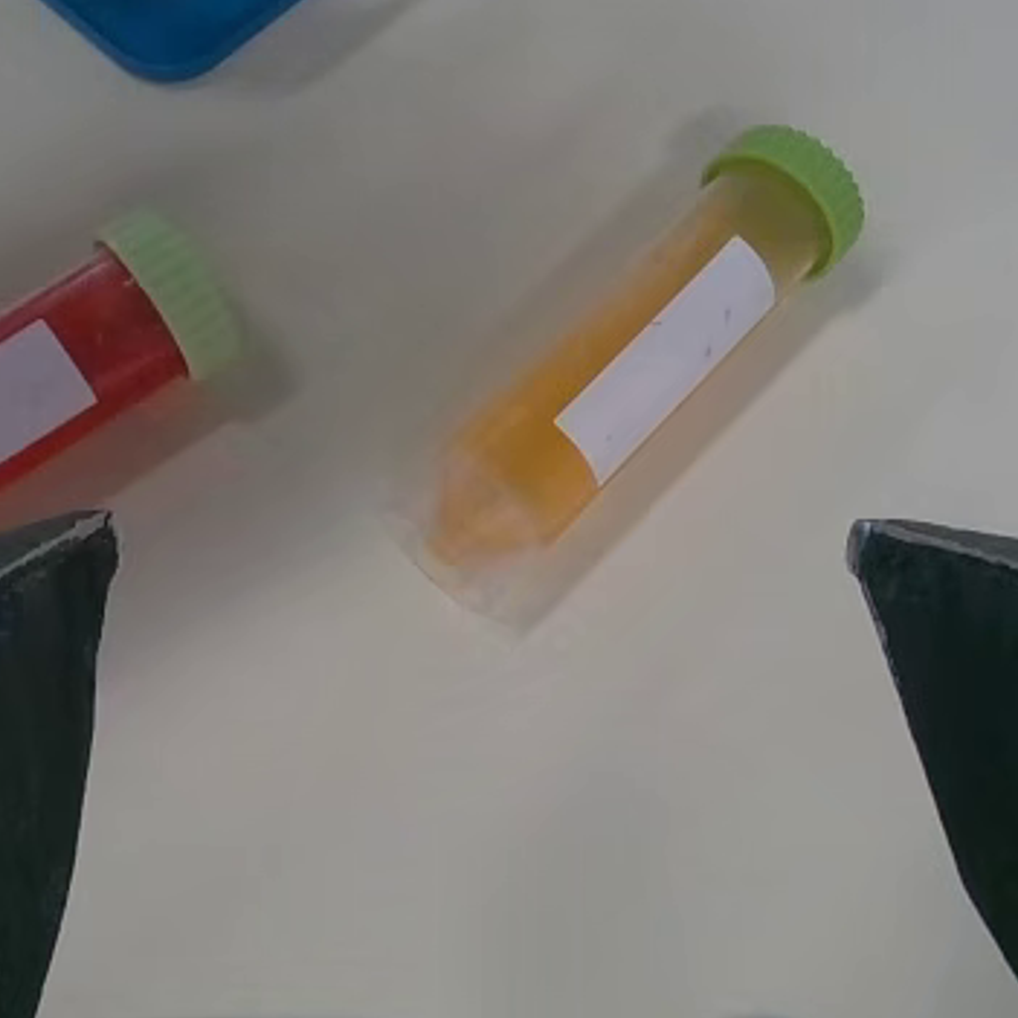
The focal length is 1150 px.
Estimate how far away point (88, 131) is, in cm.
25.6
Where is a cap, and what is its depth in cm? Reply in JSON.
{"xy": [158, 253], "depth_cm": 22.4}
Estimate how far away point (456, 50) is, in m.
0.284
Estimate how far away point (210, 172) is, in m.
0.258
